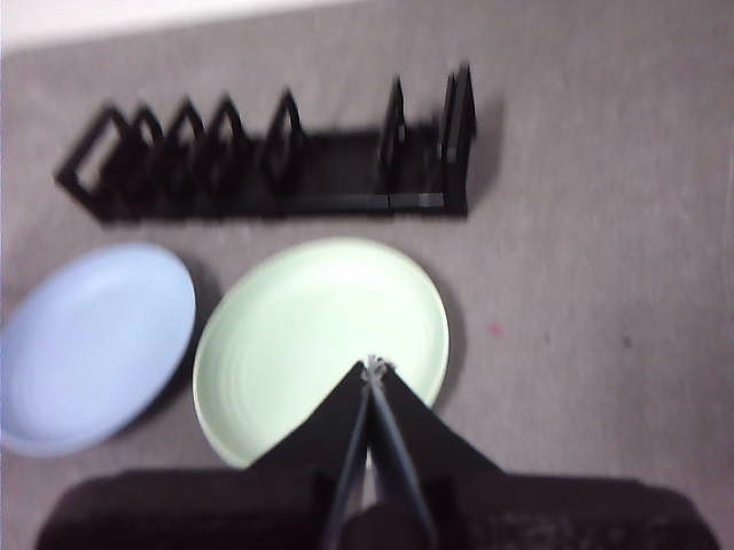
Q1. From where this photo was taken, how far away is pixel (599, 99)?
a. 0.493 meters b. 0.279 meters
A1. a

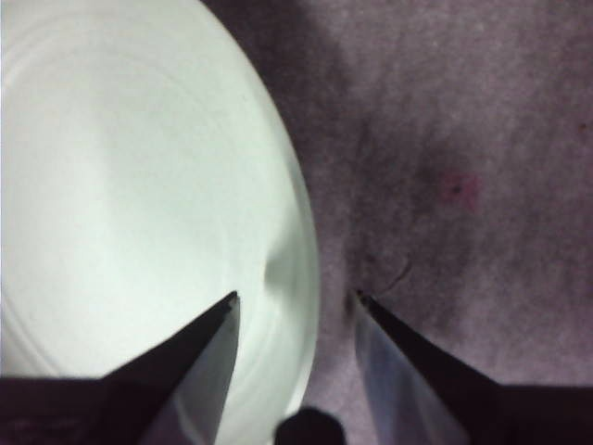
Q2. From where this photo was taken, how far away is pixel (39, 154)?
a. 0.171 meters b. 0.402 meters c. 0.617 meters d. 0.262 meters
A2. a

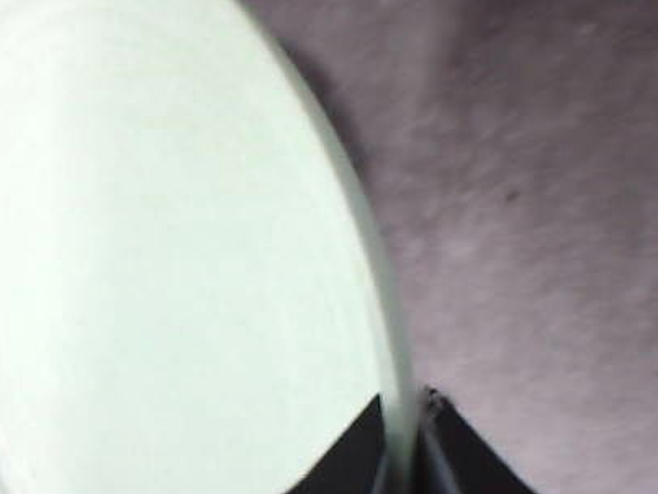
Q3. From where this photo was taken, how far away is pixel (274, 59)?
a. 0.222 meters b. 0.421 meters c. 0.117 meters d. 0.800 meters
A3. c

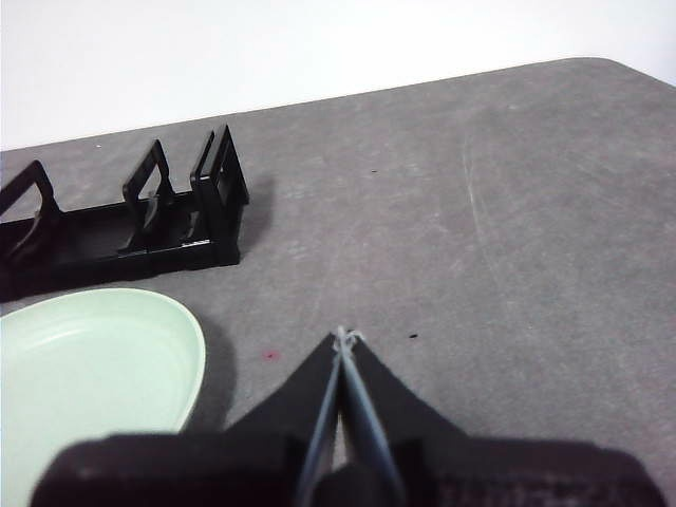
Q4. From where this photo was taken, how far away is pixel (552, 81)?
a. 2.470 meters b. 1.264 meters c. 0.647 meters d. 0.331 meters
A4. c

